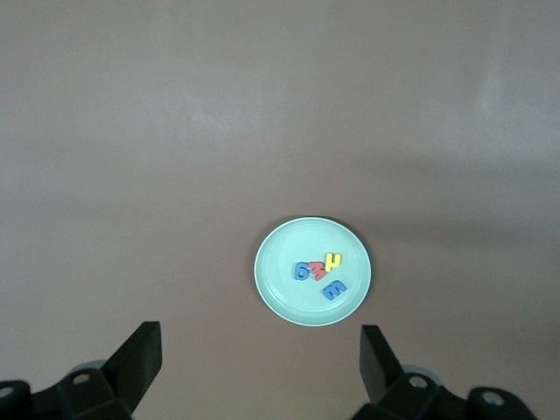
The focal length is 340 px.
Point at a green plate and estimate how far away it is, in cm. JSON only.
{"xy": [311, 290], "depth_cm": 61.1}
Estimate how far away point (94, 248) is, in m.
0.639
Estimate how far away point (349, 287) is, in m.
0.600
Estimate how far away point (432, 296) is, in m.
0.597
